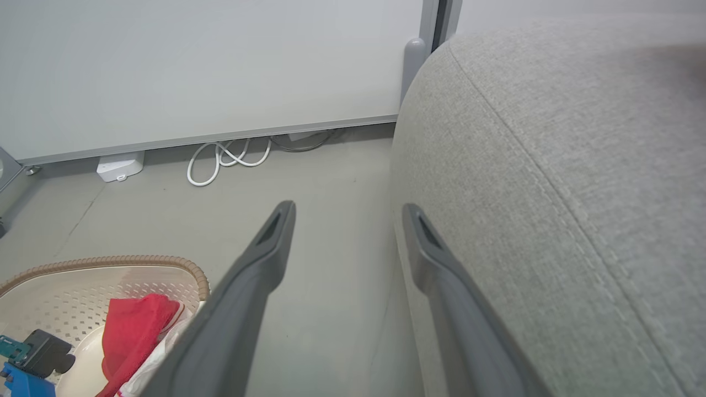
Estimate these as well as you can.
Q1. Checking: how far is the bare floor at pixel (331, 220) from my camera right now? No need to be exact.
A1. About 53 centimeters

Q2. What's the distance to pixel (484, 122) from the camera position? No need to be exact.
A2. About 17 centimeters

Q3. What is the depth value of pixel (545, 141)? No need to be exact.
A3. About 14 centimeters

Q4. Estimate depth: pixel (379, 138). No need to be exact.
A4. About 70 centimeters

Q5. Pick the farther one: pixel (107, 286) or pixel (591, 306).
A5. Pixel (107, 286)

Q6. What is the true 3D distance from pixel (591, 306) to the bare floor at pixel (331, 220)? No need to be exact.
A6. About 46 centimeters

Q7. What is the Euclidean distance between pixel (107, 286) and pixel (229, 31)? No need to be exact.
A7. About 43 centimeters

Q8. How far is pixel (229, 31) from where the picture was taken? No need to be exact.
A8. About 46 centimeters

